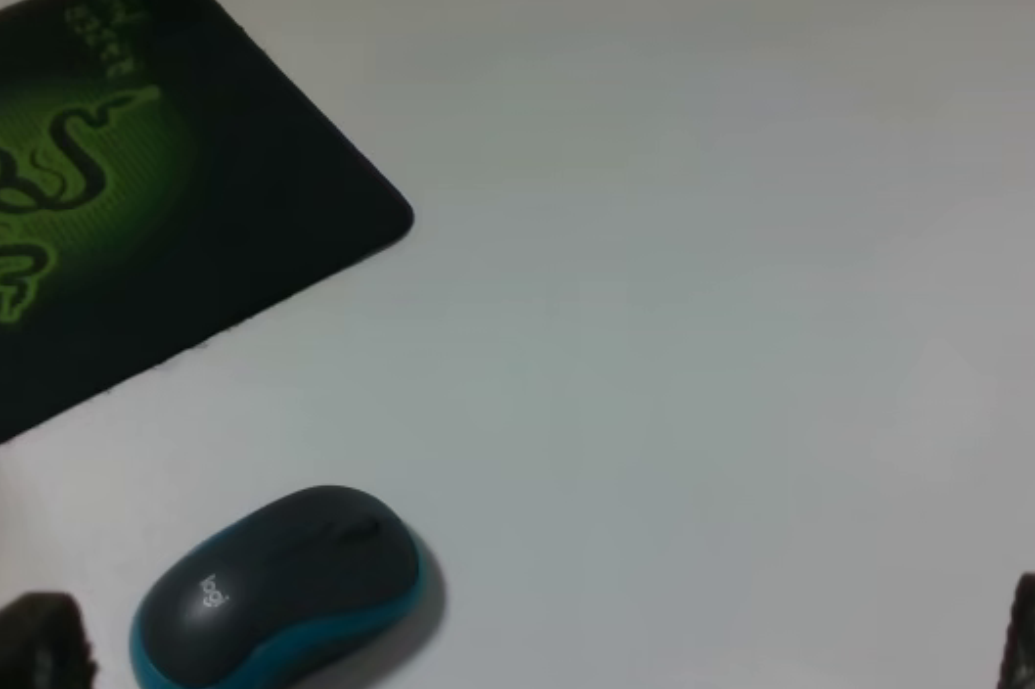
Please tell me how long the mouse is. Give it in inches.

around 3.8 inches

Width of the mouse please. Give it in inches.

around 2.1 inches

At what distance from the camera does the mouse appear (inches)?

around 14.9 inches

